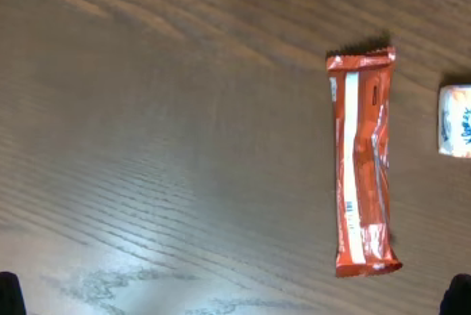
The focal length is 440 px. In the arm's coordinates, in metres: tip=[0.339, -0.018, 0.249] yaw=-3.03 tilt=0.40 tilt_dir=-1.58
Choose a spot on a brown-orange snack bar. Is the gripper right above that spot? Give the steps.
Brown-orange snack bar: pixel (361, 73)
Spot straight below the gripper: (213, 164)
Gap right in the image: about 0.115 m
Gap up in the image: about 0.074 m
Image right, in the arm's axes = (cos(yaw), sin(yaw)) = (cos(-3.03), sin(-3.03)) = (-0.994, -0.111)
Image up, in the arm's axes = (-sin(yaw), cos(yaw)) = (0.111, -0.994)
Move = gap right * image right + gap up * image up = 0.115 * (-0.994, -0.111) + 0.074 * (0.111, -0.994) = (-0.106, -0.086) m
Target = tip + move = (0.339, -0.018) + (-0.106, -0.086) = (0.233, -0.104) m
Distance to move = sqrt((-0.106)^2 + (-0.086)^2) = 0.136 m
Lined up (within 0.02 m)? 0.136 >= 0.02, so no
